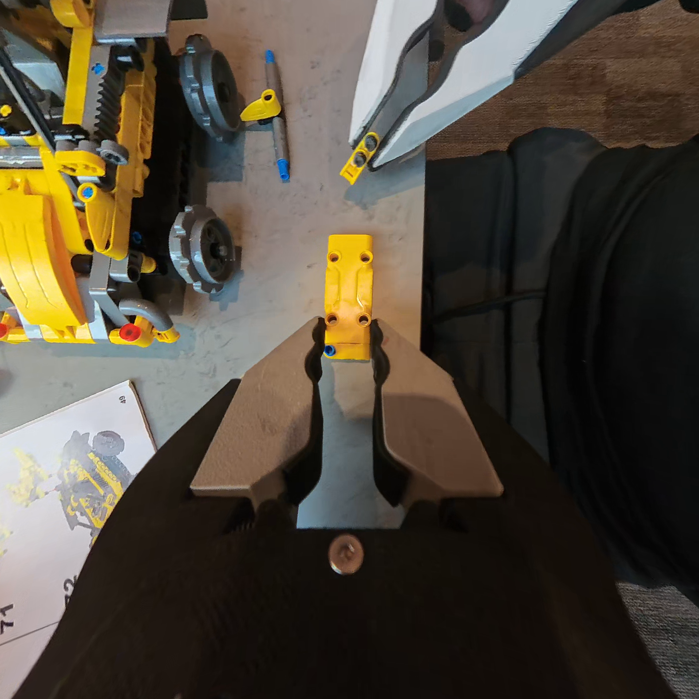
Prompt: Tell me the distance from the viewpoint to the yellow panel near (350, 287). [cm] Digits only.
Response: 14.9

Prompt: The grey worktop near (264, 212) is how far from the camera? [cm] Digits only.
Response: 16.3

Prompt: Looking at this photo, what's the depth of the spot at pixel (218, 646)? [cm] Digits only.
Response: 4.1

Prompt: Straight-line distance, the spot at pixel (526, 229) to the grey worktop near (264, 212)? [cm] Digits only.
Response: 20.8

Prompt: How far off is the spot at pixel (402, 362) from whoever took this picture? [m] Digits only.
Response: 0.101

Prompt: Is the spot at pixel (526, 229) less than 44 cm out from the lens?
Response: Yes

